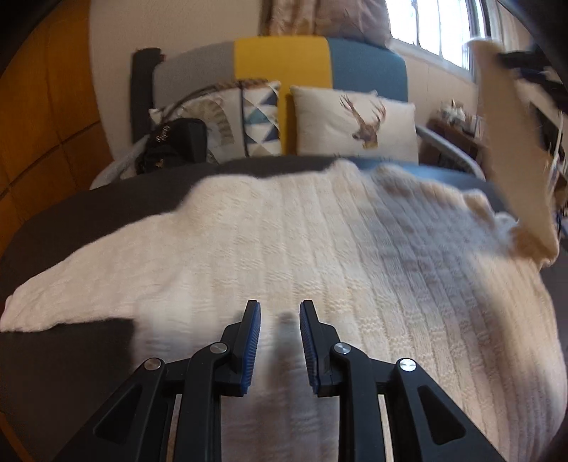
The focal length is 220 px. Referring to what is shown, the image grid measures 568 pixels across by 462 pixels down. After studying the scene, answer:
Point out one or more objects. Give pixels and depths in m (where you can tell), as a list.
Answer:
- deer cushion [358,124]: 0.644 m
- dark table [70,220]
- black bag [170,146]: 0.598 m
- cream knitted sweater [319,249]: 0.189 m

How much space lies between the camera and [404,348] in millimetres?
120

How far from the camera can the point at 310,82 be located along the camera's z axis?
661 millimetres

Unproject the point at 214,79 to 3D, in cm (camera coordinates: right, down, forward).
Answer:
(-25.5, -66.3, 64.4)

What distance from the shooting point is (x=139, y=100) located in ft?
2.27

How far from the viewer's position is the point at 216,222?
213 millimetres

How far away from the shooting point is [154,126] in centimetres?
65.3

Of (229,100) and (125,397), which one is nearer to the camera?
(125,397)

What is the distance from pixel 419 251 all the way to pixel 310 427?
0.18 m

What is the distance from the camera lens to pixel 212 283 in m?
0.17

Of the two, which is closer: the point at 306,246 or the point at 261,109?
the point at 306,246

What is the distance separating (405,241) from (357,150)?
0.61 metres

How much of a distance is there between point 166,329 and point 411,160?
94.3 centimetres

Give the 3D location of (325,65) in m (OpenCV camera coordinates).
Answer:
(0.182, -0.721, 0.625)

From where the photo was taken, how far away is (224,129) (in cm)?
65.3

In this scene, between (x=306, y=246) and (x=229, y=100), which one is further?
(x=229, y=100)

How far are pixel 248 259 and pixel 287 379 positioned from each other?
0.10 metres

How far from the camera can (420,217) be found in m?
0.22
